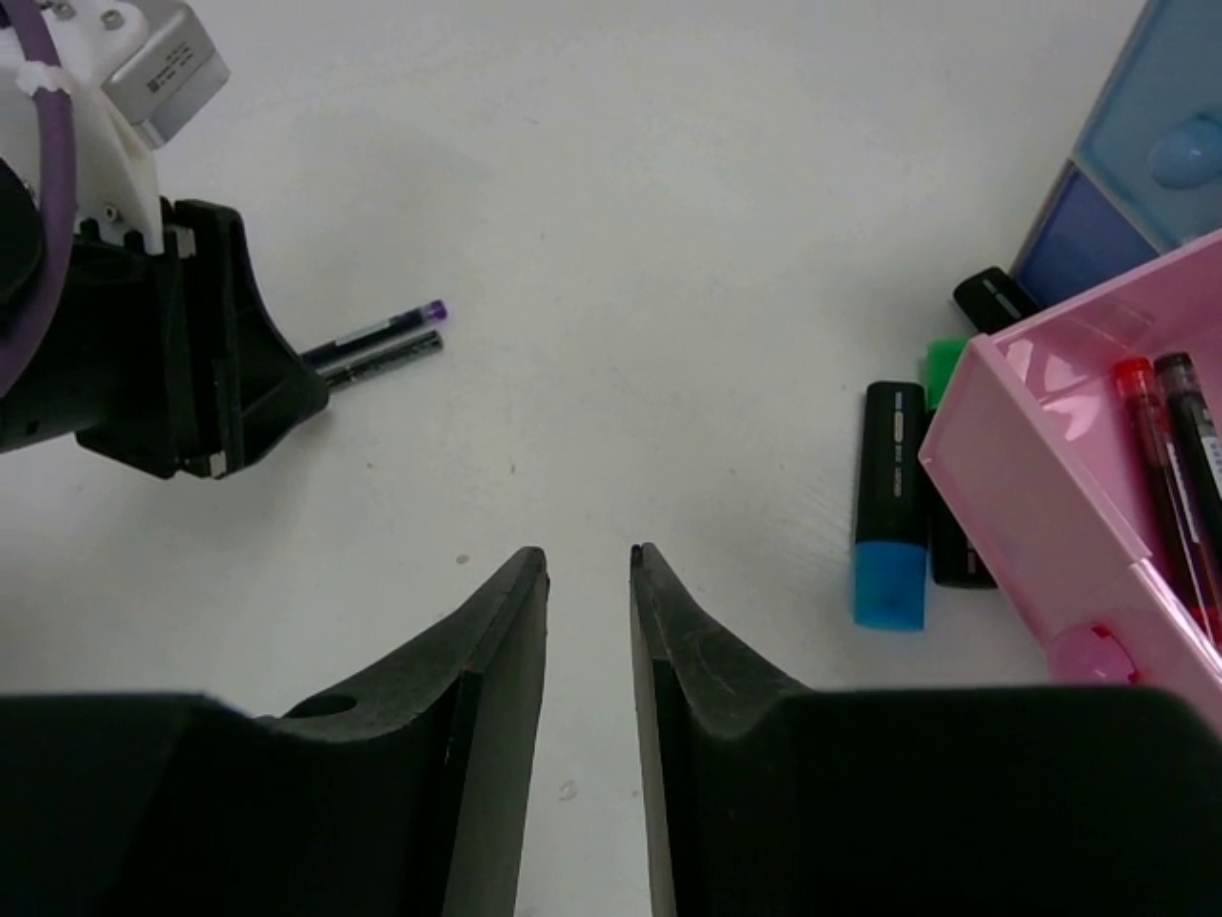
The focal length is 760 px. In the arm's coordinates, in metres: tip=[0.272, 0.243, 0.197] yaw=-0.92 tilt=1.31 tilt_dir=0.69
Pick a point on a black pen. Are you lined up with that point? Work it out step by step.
Black pen: at (396, 325)
Where the gripper would land if lowered vertically: (680, 687)
Gap right in the image ≈ -0.134 m
Gap up in the image ≈ 0.181 m
Image right, in the arm's axes = (cos(yaw), sin(yaw)) = (cos(-0.92), sin(-0.92)) = (0.606, -0.796)
Image up, in the arm's axes = (-sin(yaw), cos(yaw)) = (0.796, 0.606)
Move = gap right × image right + gap up × image up = -0.134 × (0.606, -0.796) + 0.181 × (0.796, 0.606) = (0.063, 0.216) m
Goal = tip + move = (0.272, 0.243) + (0.063, 0.216) = (0.335, 0.459) m
Distance to move = √(0.063² + 0.216²) = 0.225 m
Lined up (within 0.02 m)? 0.225 ≥ 0.02, so no
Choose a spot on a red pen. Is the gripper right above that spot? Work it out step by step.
Red pen: at (1186, 572)
Where the gripper would land if lowered vertically: (680, 687)
Gap right in the image ≈ 0.150 m
Gap up in the image ≈ 0.012 m
Image right, in the arm's axes = (cos(yaw), sin(yaw)) = (cos(-0.92), sin(-0.92)) = (0.606, -0.796)
Image up, in the arm's axes = (-sin(yaw), cos(yaw)) = (0.796, 0.606)
Move = gap right × image right + gap up × image up = 0.150 × (0.606, -0.796) + 0.012 × (0.796, 0.606) = (0.100, -0.112) m
Goal = tip + move = (0.272, 0.243) + (0.100, -0.112) = (0.372, 0.131) m
Distance to move = √(0.100² + (-0.112)²) = 0.150 m
Lined up (within 0.02 m)? 0.150 ≥ 0.02, so no
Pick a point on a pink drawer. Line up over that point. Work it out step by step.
Pink drawer: at (1028, 453)
Where the gripper would land if lowered vertically: (680, 687)
Gap right in the image ≈ 0.096 m
Gap up in the image ≈ 0.027 m
Image right, in the arm's axes = (cos(yaw), sin(yaw)) = (cos(-0.92), sin(-0.92)) = (0.606, -0.796)
Image up, in the arm's axes = (-sin(yaw), cos(yaw)) = (0.796, 0.606)
Move = gap right × image right + gap up × image up = 0.096 × (0.606, -0.796) + 0.027 × (0.796, 0.606) = (0.080, -0.060) m
Goal = tip + move = (0.272, 0.243) + (0.080, -0.060) = (0.352, 0.183) m
Distance to move = √(0.080² + (-0.060)²) = 0.100 m
Lined up before moving (within 0.02 m)? 0.100 ≥ 0.02, so no
